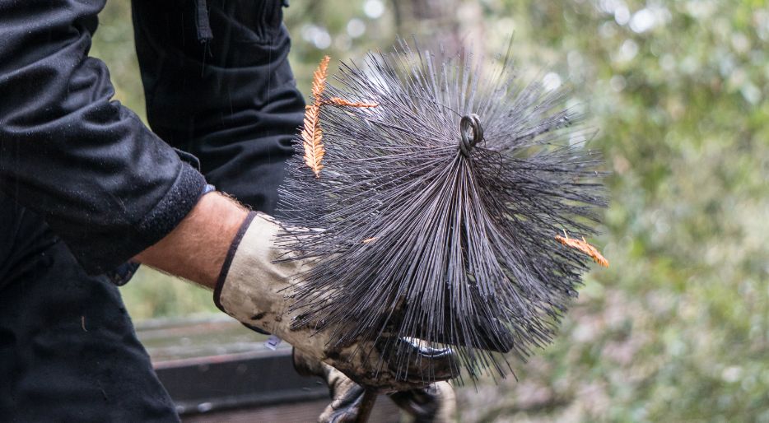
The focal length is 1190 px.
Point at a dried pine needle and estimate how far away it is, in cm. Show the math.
Location: (314, 121)
Edge pixels: (315, 177), (324, 56)
Size in the image = sqrt((324 - 315)^2 + (177 - 56)^2) = 121 px
True size: about 9.0 cm
Depth = focal length * true size / size in the image = 1190 * 9.0 / 121 = 88.5 cm
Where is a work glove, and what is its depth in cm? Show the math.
Location: (273, 314)
Edge pixels: (226, 260), (425, 385)
Size in the image = sqrt((425 - 226)^2 + (385 - 260)^2) = 235 px
True size: about 16.7 cm
Depth = focal length * true size / size in the image = 1190 * 16.7 / 235 = 84.6 cm
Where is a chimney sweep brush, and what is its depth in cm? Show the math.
Location: (439, 207)
Edge pixels: (305, 116), (575, 296)
Size in the image = sqrt((575 - 305)^2 + (296 - 116)^2) = 324 px
True size: about 23.4 cm
Depth = focal length * true size / size in the image = 1190 * 23.4 / 324 = 85.9 cm
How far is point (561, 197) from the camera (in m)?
0.91
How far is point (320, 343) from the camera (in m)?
0.85
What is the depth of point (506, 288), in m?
0.83
